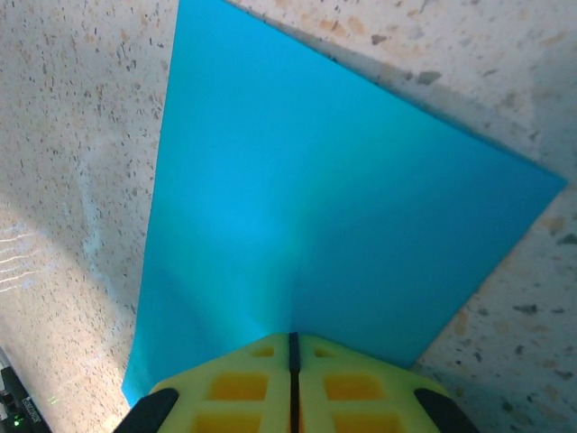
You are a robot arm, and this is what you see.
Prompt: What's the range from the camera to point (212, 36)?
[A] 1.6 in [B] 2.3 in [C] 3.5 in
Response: [C] 3.5 in

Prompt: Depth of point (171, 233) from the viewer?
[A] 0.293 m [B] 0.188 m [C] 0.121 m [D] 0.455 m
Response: [C] 0.121 m

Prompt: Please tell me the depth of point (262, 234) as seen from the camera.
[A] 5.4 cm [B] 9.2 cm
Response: [B] 9.2 cm

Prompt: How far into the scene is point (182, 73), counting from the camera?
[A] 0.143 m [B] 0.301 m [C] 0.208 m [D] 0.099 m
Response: [D] 0.099 m

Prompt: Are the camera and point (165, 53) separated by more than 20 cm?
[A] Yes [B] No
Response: [B] No

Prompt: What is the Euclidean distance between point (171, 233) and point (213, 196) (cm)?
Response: 2.9 cm

